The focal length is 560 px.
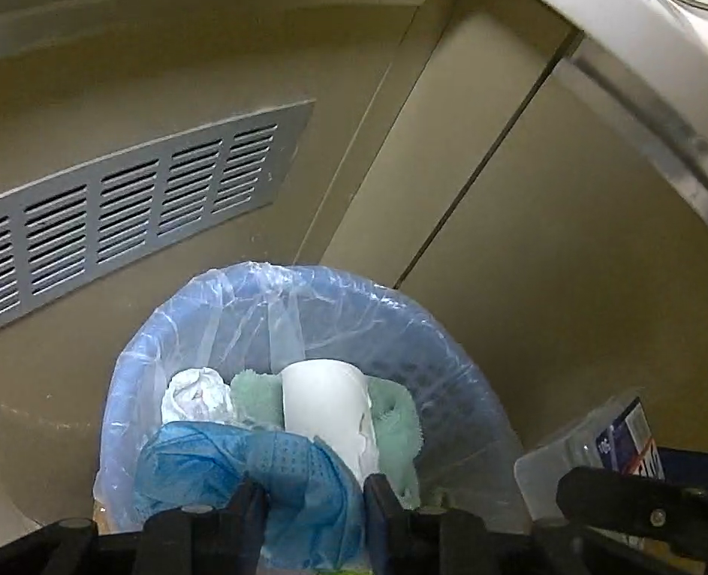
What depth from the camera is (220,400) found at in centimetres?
32.6

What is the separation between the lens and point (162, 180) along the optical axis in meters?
0.258

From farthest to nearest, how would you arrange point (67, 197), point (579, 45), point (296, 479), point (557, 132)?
point (557, 132) > point (579, 45) > point (67, 197) > point (296, 479)

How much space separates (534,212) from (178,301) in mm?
231

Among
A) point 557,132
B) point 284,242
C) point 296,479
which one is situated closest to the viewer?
point 296,479

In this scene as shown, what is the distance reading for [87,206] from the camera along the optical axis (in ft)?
0.748

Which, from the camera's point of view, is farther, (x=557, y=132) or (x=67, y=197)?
(x=557, y=132)

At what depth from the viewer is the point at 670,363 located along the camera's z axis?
321 mm

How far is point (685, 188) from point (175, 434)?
0.290 meters

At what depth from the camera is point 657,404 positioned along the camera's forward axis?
336 mm

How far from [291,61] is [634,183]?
0.205 meters

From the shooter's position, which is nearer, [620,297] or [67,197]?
[67,197]

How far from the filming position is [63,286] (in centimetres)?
25.4

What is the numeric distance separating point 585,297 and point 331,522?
271 mm

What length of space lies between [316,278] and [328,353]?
63 mm

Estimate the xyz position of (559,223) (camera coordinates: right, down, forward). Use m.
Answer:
(0.133, -0.044, 0.346)

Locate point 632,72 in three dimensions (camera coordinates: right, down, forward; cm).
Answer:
(15.5, -12.3, 26.9)

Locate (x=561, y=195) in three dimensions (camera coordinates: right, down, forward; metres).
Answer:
(0.131, -0.060, 0.338)

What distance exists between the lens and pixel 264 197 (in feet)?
1.131

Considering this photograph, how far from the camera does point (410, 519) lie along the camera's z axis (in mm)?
107

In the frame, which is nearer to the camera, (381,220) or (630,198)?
(630,198)

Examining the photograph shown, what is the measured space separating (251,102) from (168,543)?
226 mm

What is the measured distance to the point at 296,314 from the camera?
0.368 meters
